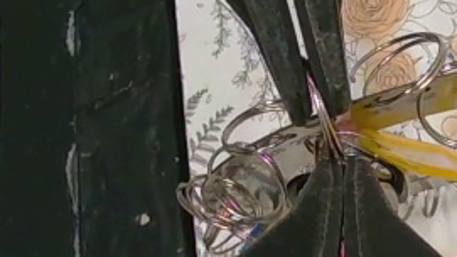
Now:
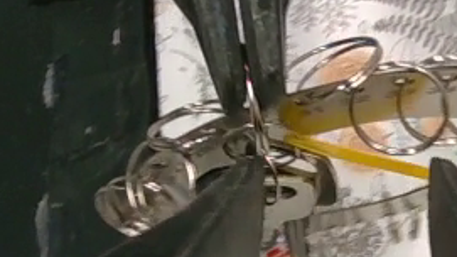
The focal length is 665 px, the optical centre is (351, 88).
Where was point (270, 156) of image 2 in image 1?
moved
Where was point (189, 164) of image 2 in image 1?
moved
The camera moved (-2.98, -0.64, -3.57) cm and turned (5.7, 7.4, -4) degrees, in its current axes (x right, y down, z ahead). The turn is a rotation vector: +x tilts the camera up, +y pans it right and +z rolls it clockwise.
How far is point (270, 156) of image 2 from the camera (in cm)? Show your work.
Match in image 1: it moved, so can't triangulate
Depth ≈ 14.3 cm
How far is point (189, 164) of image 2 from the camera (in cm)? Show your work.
Match in image 1: it moved, so can't triangulate
Depth ≈ 14.7 cm
